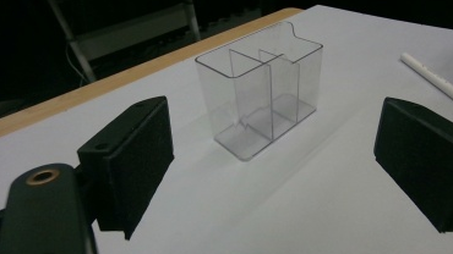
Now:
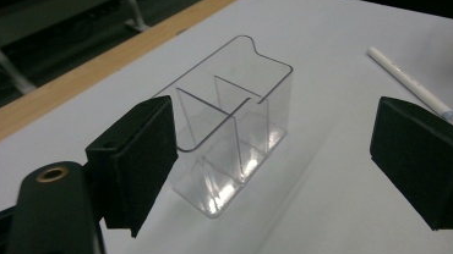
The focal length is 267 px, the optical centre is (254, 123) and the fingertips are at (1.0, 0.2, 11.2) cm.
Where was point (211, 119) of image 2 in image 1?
[248, 65]
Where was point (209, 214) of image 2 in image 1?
[242, 158]
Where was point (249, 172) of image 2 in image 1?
[279, 134]
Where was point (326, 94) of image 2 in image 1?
[355, 86]
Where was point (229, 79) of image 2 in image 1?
[270, 52]
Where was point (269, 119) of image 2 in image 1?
[300, 96]
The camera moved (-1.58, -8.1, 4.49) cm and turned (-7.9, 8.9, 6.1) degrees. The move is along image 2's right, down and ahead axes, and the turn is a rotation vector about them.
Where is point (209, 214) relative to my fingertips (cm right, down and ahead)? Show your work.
Same point in image 1: (242, 158)
Lens distortion: small
Without the rotation = (242, 158) rotated by (7.9, -8.9, -6.1) degrees = (202, 125)
Shift in y = 125 − 214 = -89 px
Pixels from centre = 125 − 123 = 2 px
Depth = (focal length × move down − pixels from centre × move ahead) ÷ shift = (267 × (-8.1) − 2 × 4.49) ÷ (-89) = (-2162.7 − 8.98) ÷ (-89) = -2171.68 ÷ (-89) = 24.4 cm
Right of the camera = (x − centre x) × depth ÷ focal length = (209 − 254) × 24.4 ÷ 267 = -4.1 cm
Down from the camera = (y − centre y) × depth ÷ focal length = (214 − 123) × 24.4 ÷ 267 = 8.3 cm
From the fingertips = (right, down, depth) − fingertips = (-4.1, 8.3, 24.4) − (1.0, 0.2, 11.2) = (-5.1, 8.1, 13.2) cm
Between the fingers? no
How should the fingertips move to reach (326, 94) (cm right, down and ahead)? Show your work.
Same point in image 1: (355, 86)
Lens distortion: small
Without the rotation = (355, 86) rotated by (7.9, -8.9, -6.1) degrees = (306, 42)
Shift in y = 42 − 94 = -52 px
Pixels from centre = 42 − 123 = -81 px
Depth = (focal length × move down − pixels from centre × move ahead) ÷ shift = (267 × (-8.1) − (-81) × 4.49) ÷ (-52) = (-2162.7 − (-363.69)) ÷ (-52) = -1799.01 ÷ (-52) = 34.6 cm
Right of the camera = (x − centre x) × depth ÷ focal length = (326 − 254) × 34.6 ÷ 267 = 9.3 cm
Down from the camera = (y − centre y) × depth ÷ focal length = (94 − 123) × 34.6 ÷ 267 = -3.8 cm
From the fingertips = (right, down, depth) − fingertips = (9.3, -3.8, 34.6) − (1.0, 0.2, 11.2) = (8.3, -4.0, 23.4) cm
Between the fingers? no
